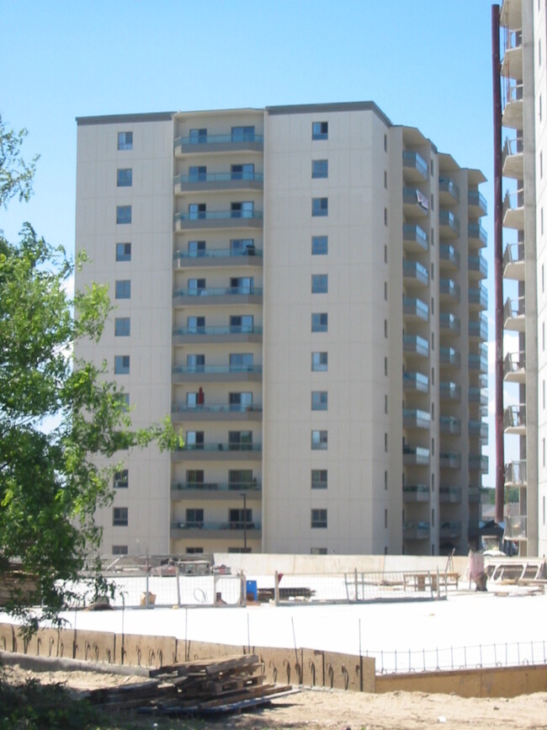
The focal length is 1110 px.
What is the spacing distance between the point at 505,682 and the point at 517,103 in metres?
43.8

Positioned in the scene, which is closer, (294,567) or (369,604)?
(369,604)

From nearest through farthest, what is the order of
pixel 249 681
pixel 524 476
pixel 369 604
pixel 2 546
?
1. pixel 2 546
2. pixel 249 681
3. pixel 369 604
4. pixel 524 476

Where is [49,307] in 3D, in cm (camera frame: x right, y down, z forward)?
(-439, -112, 2175)

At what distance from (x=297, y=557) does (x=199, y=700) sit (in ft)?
129

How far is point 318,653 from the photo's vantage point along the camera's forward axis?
81.9 feet

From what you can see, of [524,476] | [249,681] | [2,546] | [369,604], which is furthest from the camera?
[524,476]

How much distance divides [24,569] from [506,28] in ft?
180

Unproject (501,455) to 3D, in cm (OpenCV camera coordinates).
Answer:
(1337, 532, 6500)

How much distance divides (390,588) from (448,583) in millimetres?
3662

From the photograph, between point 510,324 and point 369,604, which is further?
point 510,324

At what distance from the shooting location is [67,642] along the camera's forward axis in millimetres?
30297

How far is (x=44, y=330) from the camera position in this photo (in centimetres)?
2162

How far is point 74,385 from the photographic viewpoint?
2183 centimetres

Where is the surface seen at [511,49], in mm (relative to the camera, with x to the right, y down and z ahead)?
(13665, -18139, 63844)

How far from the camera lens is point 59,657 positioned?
30141mm

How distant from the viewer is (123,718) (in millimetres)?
22156

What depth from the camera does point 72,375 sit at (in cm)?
2195

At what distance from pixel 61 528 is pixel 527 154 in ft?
147

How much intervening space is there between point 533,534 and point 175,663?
34.9 m

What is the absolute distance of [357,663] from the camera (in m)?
24.0

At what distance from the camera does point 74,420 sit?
21906 mm
